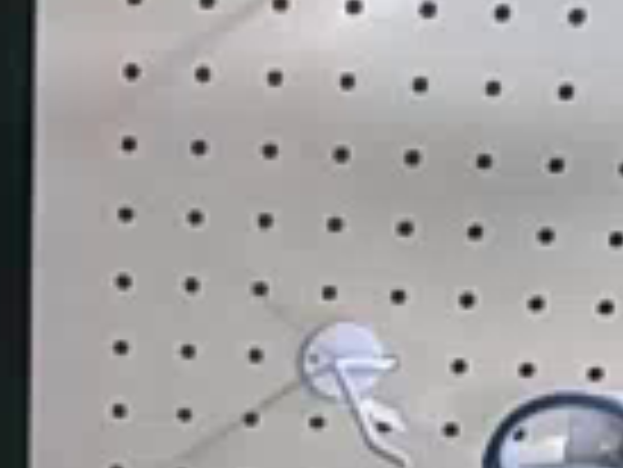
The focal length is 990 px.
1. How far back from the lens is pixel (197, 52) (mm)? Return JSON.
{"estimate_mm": 400}
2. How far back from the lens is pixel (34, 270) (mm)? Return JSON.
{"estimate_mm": 407}
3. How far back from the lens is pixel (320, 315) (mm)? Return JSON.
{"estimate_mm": 423}
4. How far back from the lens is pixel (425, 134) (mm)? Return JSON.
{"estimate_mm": 415}
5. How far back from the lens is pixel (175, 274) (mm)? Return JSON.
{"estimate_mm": 414}
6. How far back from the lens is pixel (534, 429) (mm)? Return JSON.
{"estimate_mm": 370}
